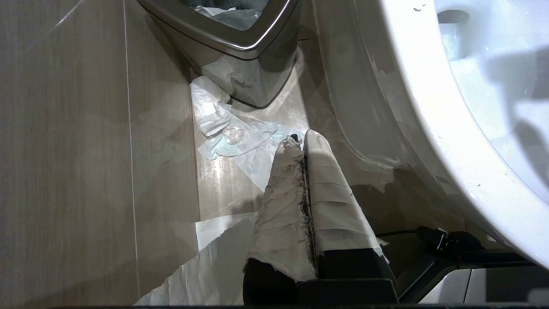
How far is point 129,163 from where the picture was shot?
0.414 m

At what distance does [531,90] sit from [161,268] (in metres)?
0.643

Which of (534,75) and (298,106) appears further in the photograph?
(298,106)

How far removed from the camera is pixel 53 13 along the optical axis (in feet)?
0.959

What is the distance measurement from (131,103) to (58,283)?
26.3cm

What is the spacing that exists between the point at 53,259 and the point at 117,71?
0.262 m

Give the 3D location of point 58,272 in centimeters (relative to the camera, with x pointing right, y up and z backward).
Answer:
(-21.1, -11.1, -27.2)

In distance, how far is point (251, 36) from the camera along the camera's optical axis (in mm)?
401

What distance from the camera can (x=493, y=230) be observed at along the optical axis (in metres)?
0.247

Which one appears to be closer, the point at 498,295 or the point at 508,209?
the point at 508,209

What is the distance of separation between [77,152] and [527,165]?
0.561 m

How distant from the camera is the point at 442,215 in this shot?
2.281ft

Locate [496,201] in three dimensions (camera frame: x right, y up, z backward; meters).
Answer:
(0.194, -0.037, -0.243)

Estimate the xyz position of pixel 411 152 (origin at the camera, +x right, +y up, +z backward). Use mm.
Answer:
(144, 7, -295)

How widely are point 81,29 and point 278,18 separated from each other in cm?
25.0

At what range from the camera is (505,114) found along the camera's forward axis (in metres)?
0.409

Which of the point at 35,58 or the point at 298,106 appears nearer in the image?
the point at 35,58

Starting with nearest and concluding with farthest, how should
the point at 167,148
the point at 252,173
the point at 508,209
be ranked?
the point at 508,209 → the point at 167,148 → the point at 252,173

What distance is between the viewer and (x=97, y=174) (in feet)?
1.118

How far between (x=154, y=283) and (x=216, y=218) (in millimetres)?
245

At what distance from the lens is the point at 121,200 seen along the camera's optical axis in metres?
0.385

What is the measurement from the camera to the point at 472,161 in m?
0.246

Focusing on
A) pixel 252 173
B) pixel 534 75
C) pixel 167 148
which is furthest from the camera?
pixel 252 173
